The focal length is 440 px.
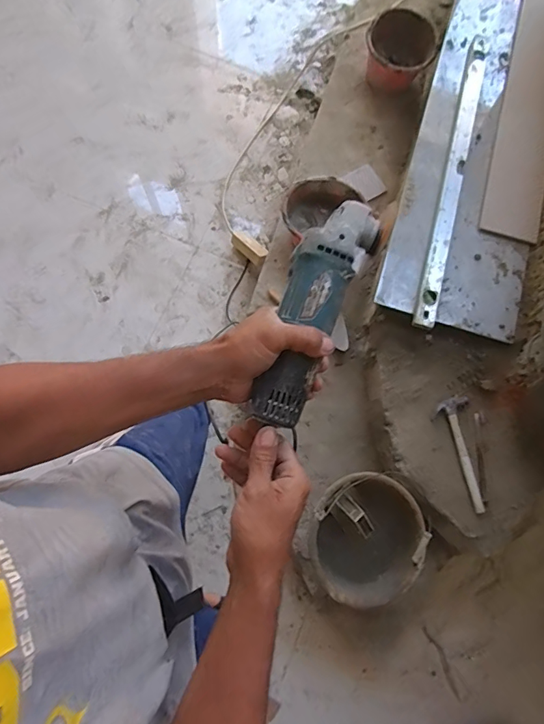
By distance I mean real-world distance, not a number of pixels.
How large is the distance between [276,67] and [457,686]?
87.83 inches

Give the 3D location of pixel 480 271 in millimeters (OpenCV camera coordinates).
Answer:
(553, -241, 1164)

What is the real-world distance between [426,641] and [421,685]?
115mm

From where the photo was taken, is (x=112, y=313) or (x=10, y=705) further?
(x=112, y=313)

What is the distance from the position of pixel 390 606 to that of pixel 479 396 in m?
0.66

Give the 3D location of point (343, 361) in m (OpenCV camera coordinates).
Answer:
(0.216, -0.001, 1.316)

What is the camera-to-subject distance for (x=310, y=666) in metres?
1.24

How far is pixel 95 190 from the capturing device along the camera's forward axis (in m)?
1.61

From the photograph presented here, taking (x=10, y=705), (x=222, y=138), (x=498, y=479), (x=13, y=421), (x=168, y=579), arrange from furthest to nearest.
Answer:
(x=222, y=138)
(x=498, y=479)
(x=168, y=579)
(x=13, y=421)
(x=10, y=705)

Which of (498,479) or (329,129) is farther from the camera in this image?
(329,129)

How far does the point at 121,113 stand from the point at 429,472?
5.521 feet

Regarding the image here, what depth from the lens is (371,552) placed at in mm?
1091

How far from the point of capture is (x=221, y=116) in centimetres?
170.5

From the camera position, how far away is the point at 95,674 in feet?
0.92

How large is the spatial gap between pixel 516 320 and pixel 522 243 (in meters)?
0.23

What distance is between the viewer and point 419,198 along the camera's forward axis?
47.55 inches

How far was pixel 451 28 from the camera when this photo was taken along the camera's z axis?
4.462ft

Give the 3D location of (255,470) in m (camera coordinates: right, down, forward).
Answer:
(-0.016, 0.103, 0.413)

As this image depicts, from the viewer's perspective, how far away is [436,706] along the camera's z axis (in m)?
1.24

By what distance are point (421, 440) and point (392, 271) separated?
0.45m

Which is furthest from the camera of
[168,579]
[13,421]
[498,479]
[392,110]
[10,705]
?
[392,110]

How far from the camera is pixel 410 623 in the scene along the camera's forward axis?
1.25 metres

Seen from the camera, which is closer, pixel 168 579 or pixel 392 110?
pixel 168 579
